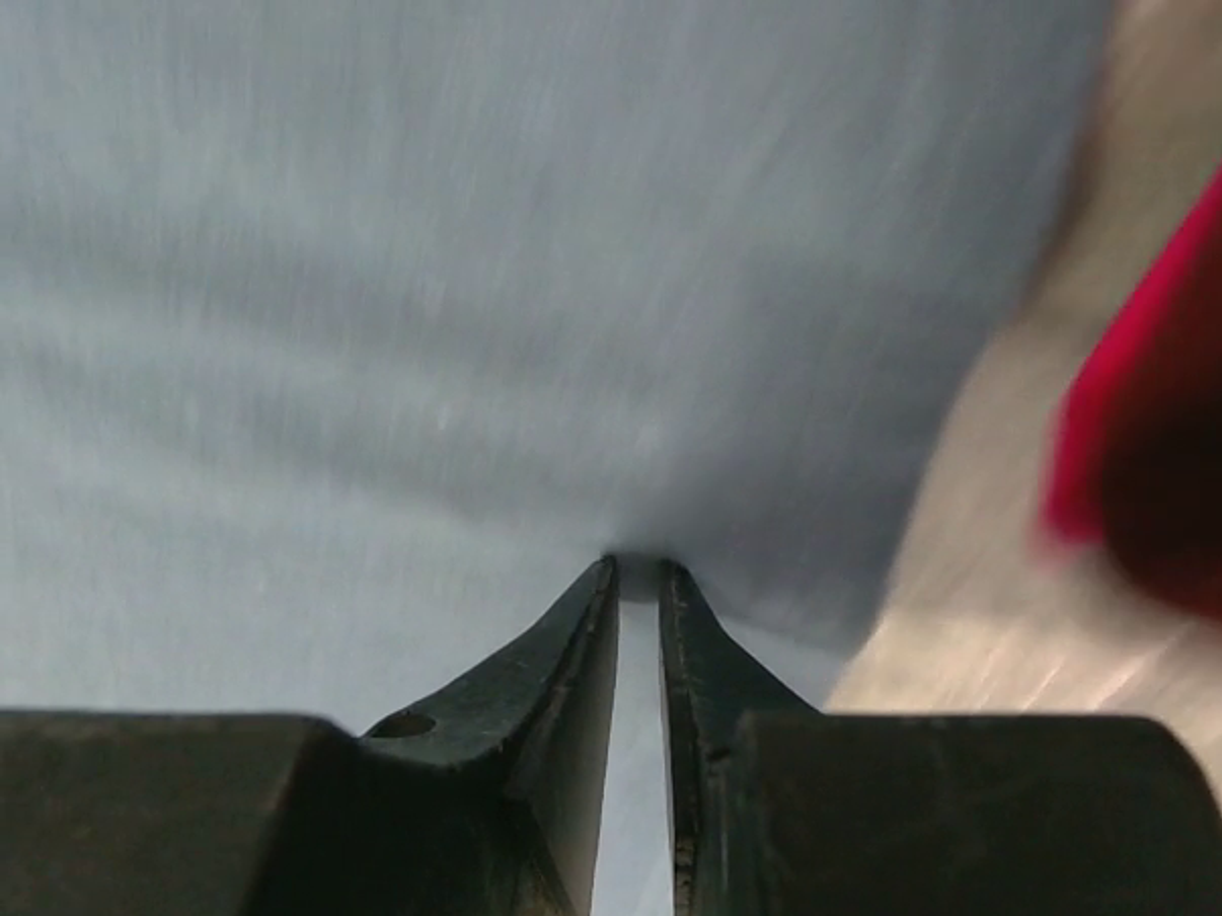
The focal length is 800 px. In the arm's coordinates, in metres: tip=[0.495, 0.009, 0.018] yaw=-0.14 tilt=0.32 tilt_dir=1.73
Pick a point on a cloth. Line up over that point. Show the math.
Cloth: at (412, 304)
Spot straight below the gripper: (638, 573)
Offset right in the picture ≈ -0.035 m
Offset up in the picture ≈ 0.053 m
Picture right, in the arm's axes = (cos(yaw), sin(yaw)) = (cos(-0.14), sin(-0.14)) = (0.990, -0.140)
Picture up, in the arm's axes = (-sin(yaw), cos(yaw)) = (0.140, 0.990)
Move = offset right * picture right + offset up * picture up = -0.035 * (0.990, -0.140) + 0.053 * (0.140, 0.990) = (-0.027, 0.057) m
Goal = tip + move = (0.495, 0.009) + (-0.027, 0.057) = (0.468, 0.066) m
Length of the move = sqrt((-0.027)^2 + 0.057^2) = 0.063 m
Lined up before moving (within 0.02 m)? 0.063 >= 0.02, so no
